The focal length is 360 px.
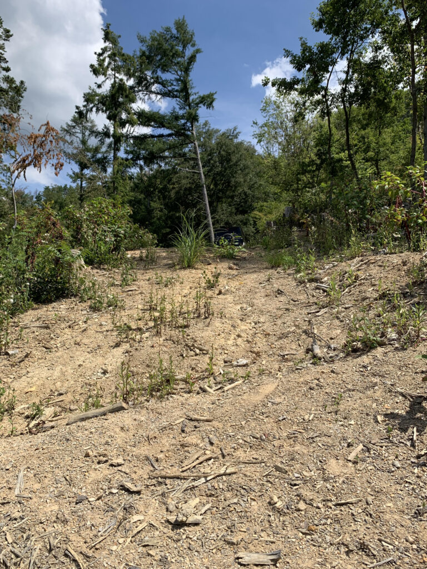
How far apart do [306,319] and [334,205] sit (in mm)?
3876

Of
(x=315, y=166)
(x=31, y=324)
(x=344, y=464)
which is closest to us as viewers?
(x=344, y=464)

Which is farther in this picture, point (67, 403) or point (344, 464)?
point (67, 403)

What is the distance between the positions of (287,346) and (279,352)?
127mm

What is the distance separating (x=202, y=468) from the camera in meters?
2.08

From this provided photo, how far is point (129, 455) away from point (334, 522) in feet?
4.03

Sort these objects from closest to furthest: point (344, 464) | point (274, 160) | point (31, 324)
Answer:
point (344, 464), point (31, 324), point (274, 160)

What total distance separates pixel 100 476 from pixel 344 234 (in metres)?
5.88

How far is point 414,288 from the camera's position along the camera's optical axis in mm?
3727

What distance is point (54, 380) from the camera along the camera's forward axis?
3.46m

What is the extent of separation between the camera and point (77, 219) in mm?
6254

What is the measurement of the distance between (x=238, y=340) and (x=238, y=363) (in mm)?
458

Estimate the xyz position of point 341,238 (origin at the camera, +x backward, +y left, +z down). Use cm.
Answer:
(-668, -234, -85)

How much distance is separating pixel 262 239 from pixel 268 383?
285 inches

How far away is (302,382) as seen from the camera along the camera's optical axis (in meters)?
2.76

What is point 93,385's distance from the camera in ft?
10.9

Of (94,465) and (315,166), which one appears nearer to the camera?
(94,465)

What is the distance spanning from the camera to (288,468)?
1.98 m

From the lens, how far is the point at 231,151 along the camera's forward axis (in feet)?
62.0

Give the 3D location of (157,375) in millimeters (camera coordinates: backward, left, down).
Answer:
(-3291, 505, 827)

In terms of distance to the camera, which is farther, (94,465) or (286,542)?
(94,465)

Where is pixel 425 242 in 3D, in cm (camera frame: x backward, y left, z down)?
(-466, -271, -54)

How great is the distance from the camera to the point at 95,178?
19.2 metres
